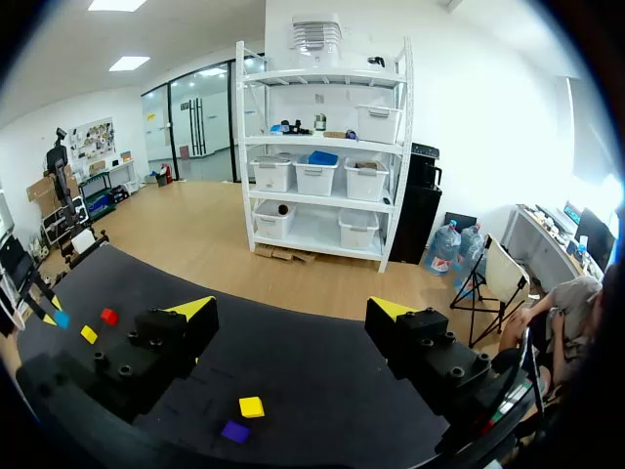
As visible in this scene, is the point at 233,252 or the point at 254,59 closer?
the point at 233,252

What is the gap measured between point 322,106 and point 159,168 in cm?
406.5

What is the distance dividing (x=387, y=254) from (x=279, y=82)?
1623 millimetres

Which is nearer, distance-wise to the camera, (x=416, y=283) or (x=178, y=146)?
(x=416, y=283)

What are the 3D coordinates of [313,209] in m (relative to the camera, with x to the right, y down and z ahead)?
(0.148, -0.172, 1.996)

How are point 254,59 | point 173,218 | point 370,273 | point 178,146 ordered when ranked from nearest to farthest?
point 370,273, point 173,218, point 254,59, point 178,146

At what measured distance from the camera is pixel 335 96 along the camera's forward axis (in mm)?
1441

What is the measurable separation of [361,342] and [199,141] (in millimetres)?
4028

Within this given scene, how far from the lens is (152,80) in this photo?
2.60 m

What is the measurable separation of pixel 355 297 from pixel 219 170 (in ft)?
10.86

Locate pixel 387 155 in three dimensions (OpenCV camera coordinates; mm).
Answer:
(741, -599, 1547)

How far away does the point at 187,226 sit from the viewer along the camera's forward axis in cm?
220.2

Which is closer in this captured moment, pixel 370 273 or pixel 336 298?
pixel 336 298

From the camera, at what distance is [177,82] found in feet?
8.84

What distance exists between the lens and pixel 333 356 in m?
0.32

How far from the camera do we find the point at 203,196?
9.746 feet

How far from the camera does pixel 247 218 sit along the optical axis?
5.446 ft

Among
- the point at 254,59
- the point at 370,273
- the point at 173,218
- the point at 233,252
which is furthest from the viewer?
the point at 254,59

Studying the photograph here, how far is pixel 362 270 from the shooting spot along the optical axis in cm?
158.5

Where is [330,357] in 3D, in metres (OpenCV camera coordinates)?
(0.057, 0.233, 0.315)

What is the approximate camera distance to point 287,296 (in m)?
1.37

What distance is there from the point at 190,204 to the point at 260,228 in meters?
1.66

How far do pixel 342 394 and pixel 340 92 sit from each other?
182.8 cm
